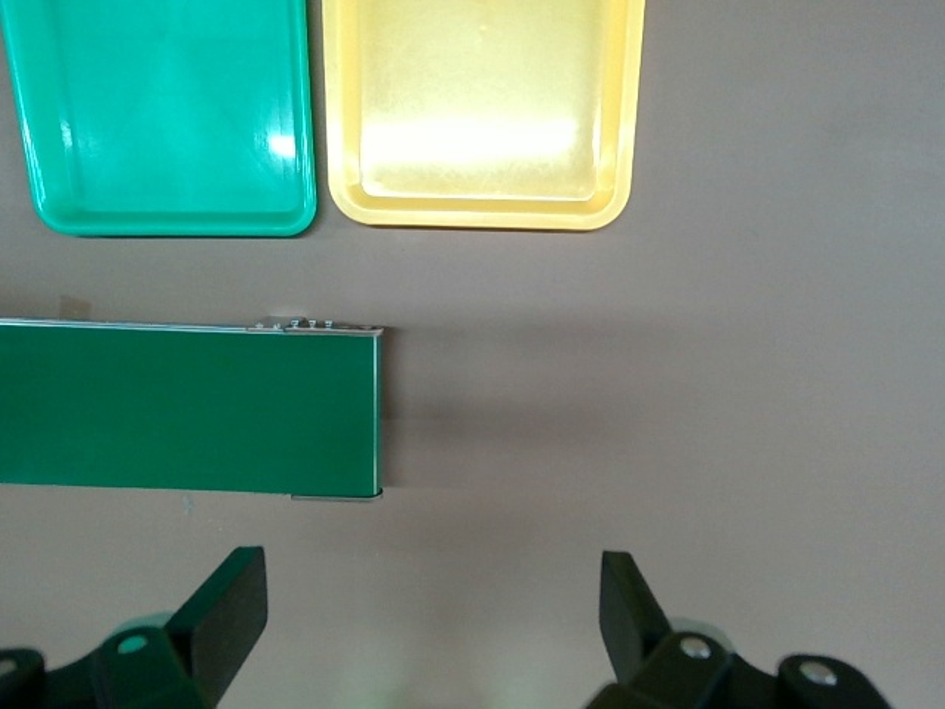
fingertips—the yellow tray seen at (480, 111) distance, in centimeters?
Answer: The fingertips are 44.6 cm from the yellow tray seen at (480, 111).
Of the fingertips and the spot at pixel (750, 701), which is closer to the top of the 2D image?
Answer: The fingertips are nearer the top of the 2D image than the spot at pixel (750, 701).
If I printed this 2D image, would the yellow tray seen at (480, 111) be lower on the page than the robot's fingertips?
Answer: No.
